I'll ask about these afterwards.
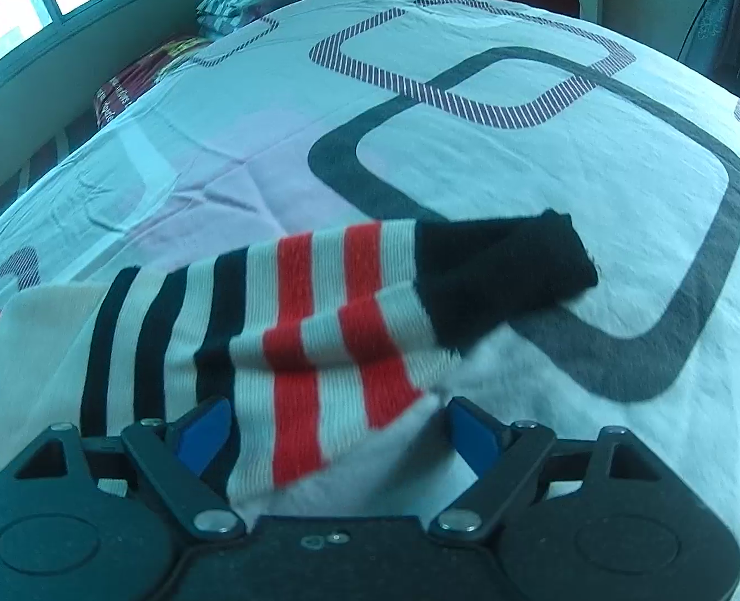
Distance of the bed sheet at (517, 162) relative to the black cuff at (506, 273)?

Approximately 10.5 cm.

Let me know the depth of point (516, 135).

Approximately 24.1 cm.

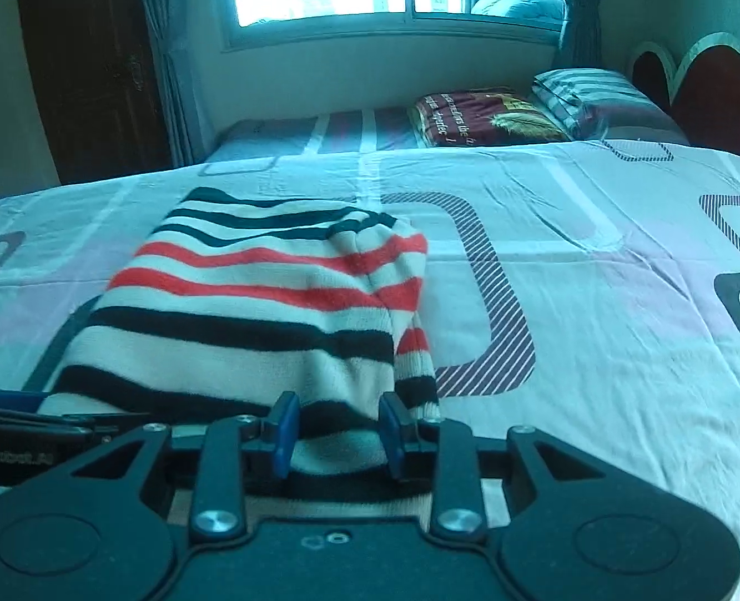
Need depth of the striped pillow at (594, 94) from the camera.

Approximately 118.9 cm.

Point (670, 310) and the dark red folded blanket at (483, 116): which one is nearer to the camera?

Point (670, 310).

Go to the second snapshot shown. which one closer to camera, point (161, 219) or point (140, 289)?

Point (140, 289).

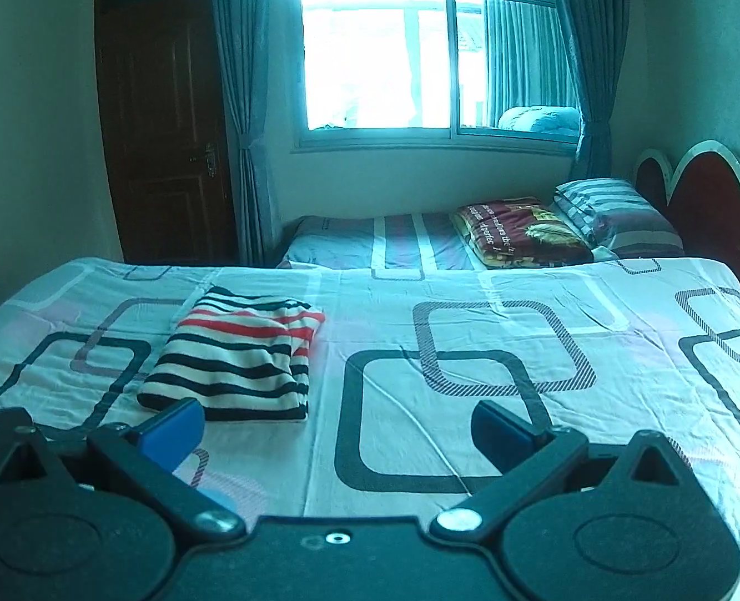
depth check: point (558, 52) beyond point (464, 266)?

Yes.

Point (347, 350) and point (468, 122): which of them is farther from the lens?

Point (468, 122).

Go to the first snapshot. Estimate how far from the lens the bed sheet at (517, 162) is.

Approximately 22.6 cm.

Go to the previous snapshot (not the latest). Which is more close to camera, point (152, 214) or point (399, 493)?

Point (399, 493).

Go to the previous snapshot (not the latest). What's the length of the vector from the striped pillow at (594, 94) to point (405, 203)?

Approximately 128.2 cm.

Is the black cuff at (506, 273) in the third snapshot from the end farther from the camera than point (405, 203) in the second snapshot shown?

No.

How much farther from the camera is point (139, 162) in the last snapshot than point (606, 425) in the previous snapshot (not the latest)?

190.1 cm.

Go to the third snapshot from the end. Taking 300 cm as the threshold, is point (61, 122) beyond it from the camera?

No.

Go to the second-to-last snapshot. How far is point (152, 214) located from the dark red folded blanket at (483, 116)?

Approximately 116.6 cm.

